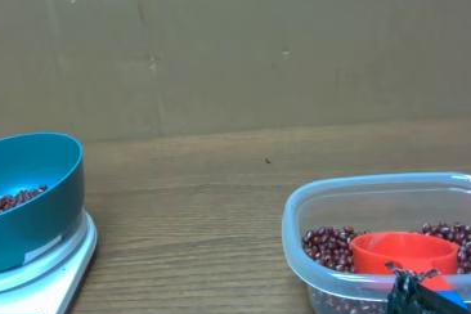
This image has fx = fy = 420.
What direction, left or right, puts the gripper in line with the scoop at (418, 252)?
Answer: right
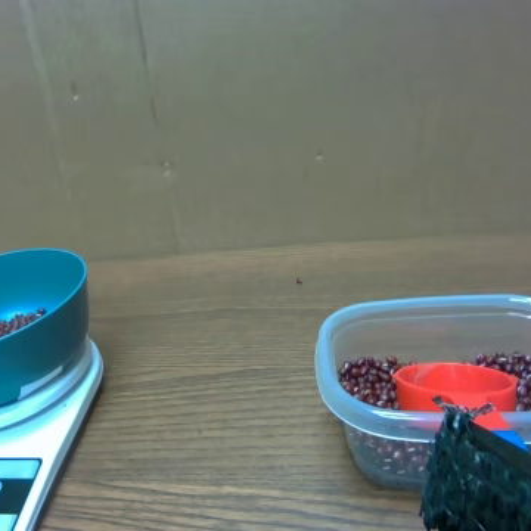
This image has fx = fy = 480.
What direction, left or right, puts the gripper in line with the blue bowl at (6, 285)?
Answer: left
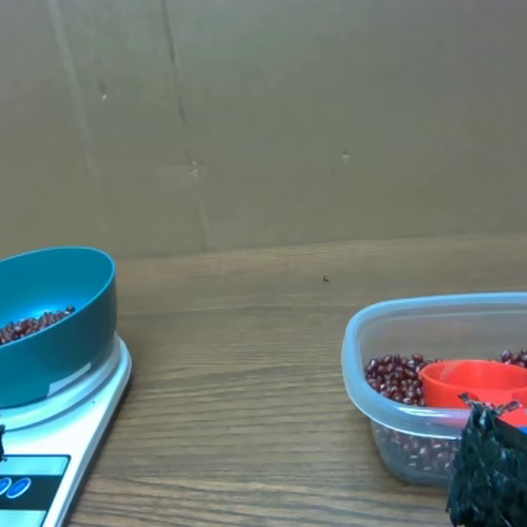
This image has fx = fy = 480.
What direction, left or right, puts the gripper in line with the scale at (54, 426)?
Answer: left
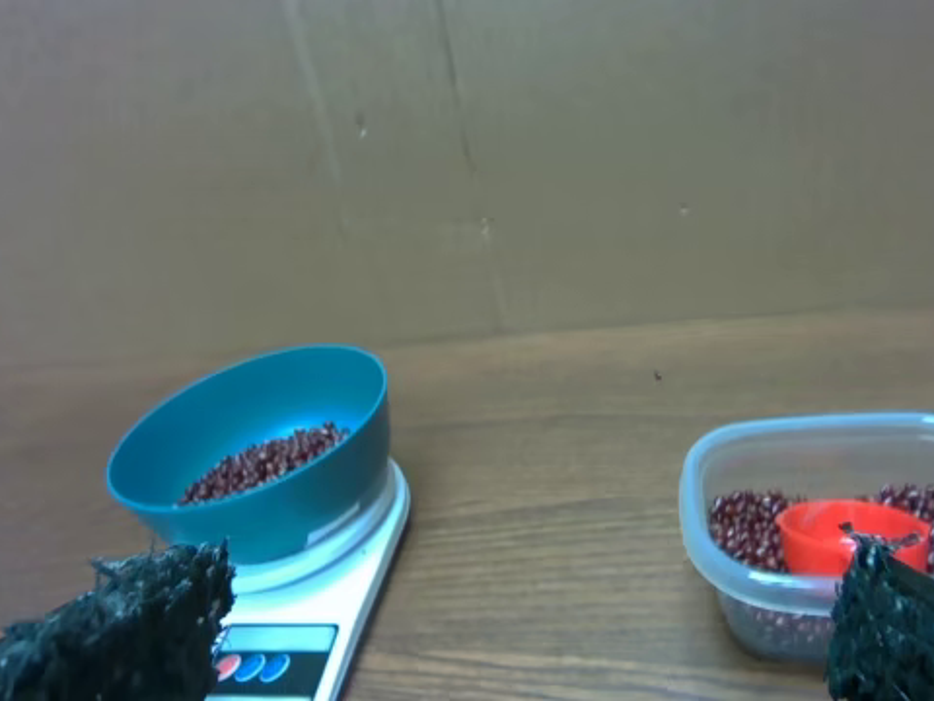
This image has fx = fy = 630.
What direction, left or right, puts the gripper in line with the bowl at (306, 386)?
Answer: left
